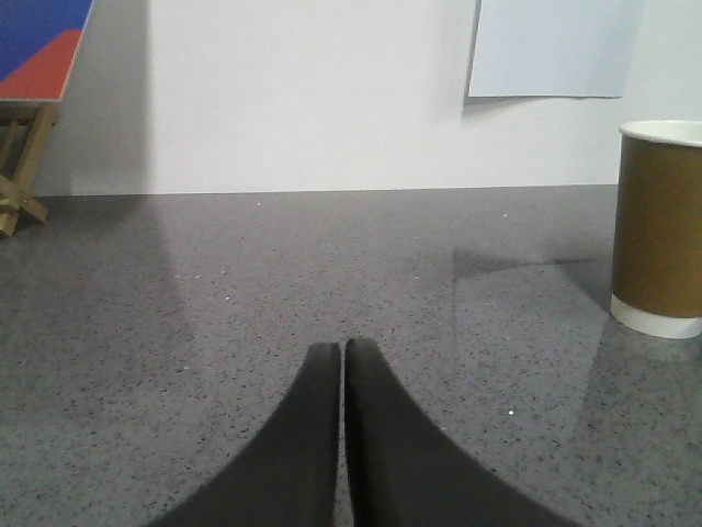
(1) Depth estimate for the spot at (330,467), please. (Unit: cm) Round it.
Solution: Looks like 7 cm.
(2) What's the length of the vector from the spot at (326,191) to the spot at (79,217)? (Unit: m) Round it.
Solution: Straight line: 0.29 m.
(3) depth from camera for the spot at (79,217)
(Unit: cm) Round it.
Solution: Looks like 61 cm.
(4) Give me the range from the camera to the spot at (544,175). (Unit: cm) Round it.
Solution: Close to 71 cm.
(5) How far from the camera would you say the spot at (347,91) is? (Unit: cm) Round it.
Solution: 66 cm, roughly.
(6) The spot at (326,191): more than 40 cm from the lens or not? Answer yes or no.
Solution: yes
